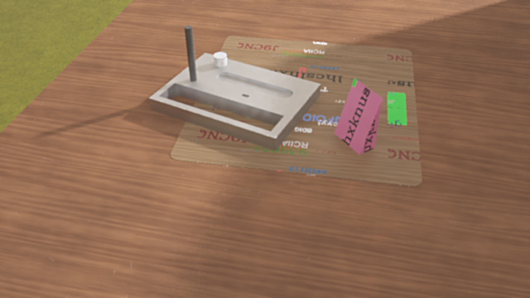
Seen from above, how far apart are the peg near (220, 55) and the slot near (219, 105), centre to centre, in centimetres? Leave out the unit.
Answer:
9.2
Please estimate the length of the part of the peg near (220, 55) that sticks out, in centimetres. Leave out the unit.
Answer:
1.2
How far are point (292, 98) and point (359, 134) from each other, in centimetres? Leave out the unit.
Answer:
9.6
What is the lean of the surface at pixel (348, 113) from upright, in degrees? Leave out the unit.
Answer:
18
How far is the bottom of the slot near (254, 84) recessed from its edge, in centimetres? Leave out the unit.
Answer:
0.4
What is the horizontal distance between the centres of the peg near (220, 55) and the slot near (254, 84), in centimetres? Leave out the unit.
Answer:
6.4
